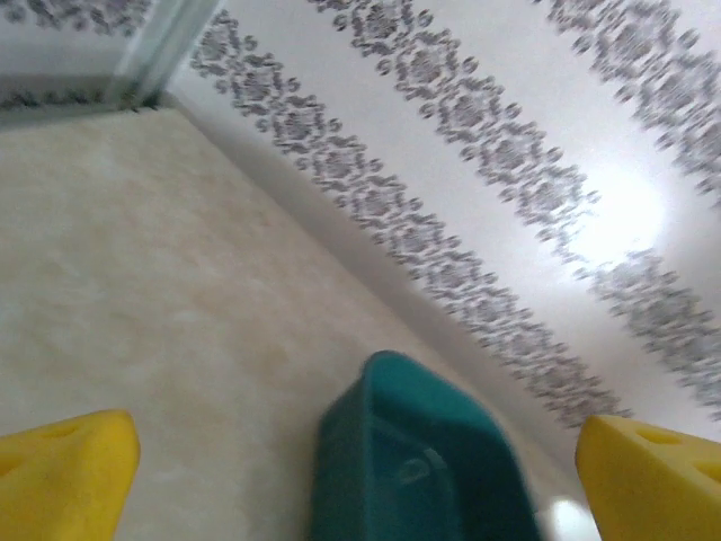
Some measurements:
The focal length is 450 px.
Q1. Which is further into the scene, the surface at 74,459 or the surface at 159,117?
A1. surface at 159,117

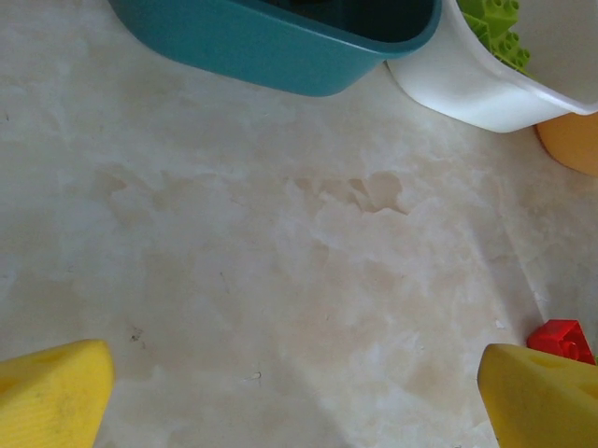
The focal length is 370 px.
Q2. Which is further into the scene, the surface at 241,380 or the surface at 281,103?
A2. surface at 281,103

